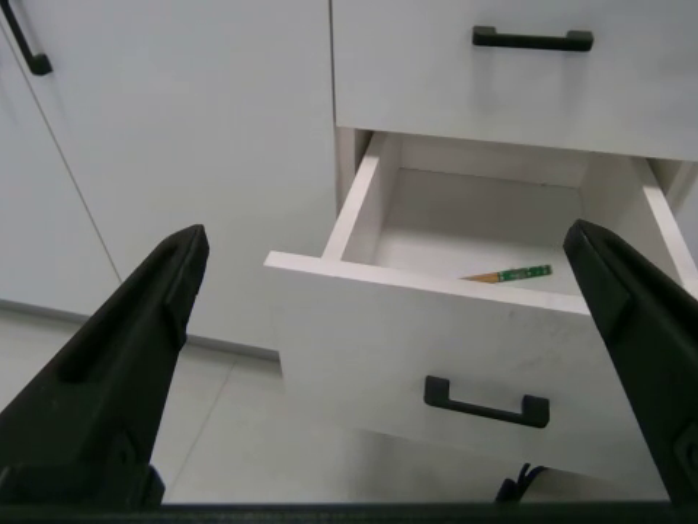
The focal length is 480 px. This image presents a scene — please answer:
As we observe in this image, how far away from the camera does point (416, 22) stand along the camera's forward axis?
443 mm

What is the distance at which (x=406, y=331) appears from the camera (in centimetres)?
37.4

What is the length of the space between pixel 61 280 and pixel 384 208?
0.578 m

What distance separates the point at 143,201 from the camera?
66.3 cm

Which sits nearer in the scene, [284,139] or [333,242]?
[333,242]

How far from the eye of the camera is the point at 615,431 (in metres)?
0.395

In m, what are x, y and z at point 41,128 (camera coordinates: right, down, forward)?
(-0.396, -0.171, 0.622)

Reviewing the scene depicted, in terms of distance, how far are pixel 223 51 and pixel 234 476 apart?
2.021ft

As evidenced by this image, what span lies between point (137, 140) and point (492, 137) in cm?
42.4

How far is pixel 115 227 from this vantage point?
2.322 ft

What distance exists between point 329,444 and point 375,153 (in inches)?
19.23

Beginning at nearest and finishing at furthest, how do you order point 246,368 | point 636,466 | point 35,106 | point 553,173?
point 636,466, point 35,106, point 553,173, point 246,368

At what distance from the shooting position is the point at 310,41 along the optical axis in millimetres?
475

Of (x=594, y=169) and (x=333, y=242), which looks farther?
(x=594, y=169)

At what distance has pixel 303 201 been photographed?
60.0 cm

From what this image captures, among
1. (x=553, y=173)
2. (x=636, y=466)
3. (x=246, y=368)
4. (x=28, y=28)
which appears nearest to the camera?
(x=636, y=466)

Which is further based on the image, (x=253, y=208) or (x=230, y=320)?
(x=230, y=320)

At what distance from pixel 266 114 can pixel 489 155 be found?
1.156 ft

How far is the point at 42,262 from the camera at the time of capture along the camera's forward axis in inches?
31.67

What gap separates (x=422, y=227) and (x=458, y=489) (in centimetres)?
40.8

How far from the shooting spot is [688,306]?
0.302 ft

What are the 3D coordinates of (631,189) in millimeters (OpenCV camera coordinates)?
(318, -81, 534)

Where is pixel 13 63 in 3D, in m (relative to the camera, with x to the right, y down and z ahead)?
(-0.394, -0.233, 0.569)
